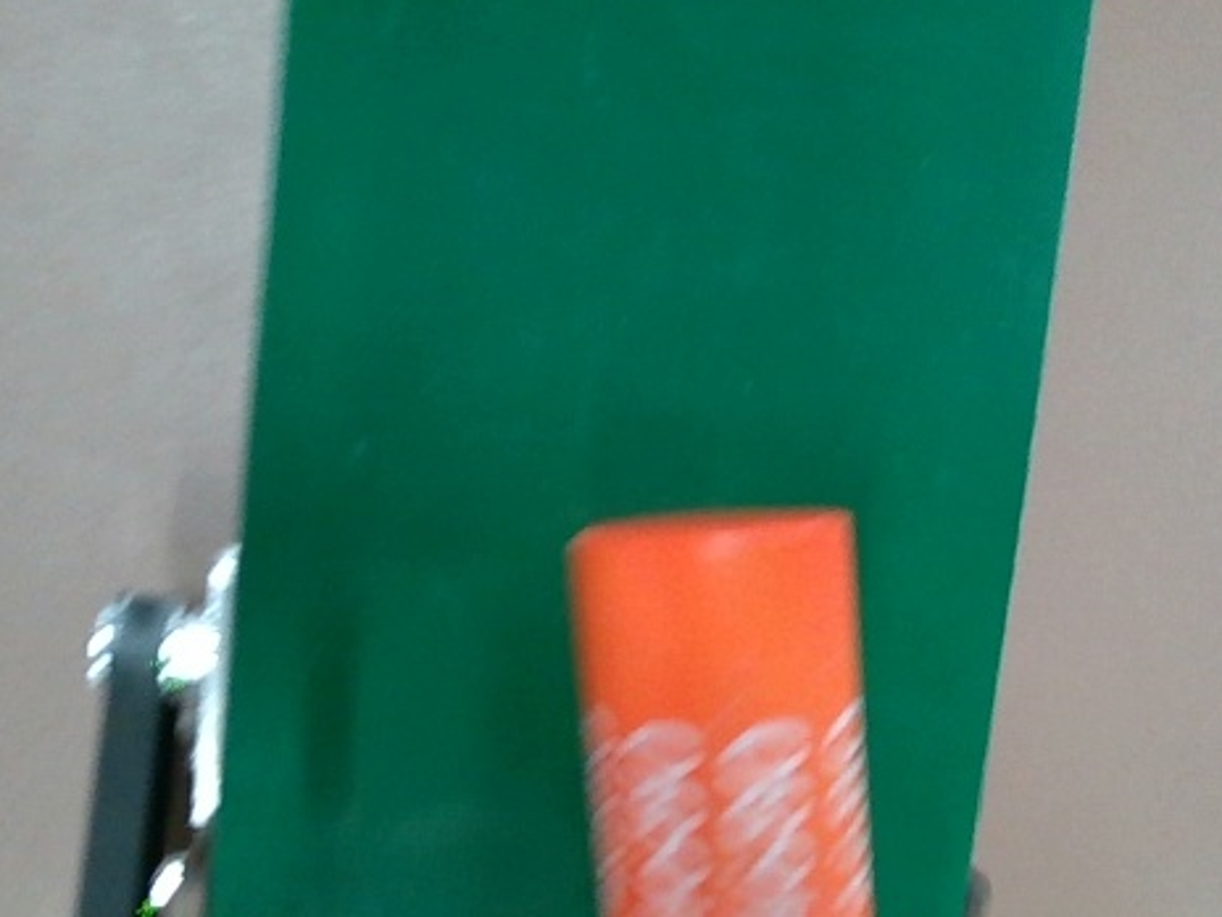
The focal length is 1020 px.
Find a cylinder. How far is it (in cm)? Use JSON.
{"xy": [717, 623], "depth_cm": 14.8}
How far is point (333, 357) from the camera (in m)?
0.176
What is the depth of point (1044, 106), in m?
0.199
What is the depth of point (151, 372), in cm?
23.2
